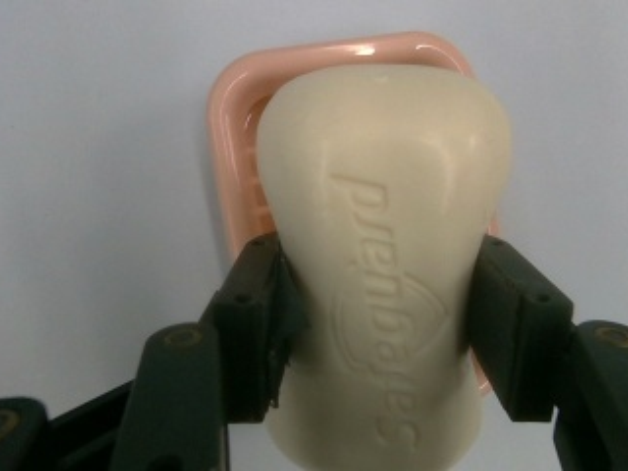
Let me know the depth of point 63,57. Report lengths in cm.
Roughly 14.5 centimeters.
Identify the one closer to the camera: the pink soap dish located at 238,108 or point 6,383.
Going with the pink soap dish located at 238,108.
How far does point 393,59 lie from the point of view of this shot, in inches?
The camera is 5.1 inches from point 393,59.
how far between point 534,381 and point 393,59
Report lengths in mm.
Close to 98 millimeters.
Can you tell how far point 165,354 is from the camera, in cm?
Close to 6.6 centimeters.
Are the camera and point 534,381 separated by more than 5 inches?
no
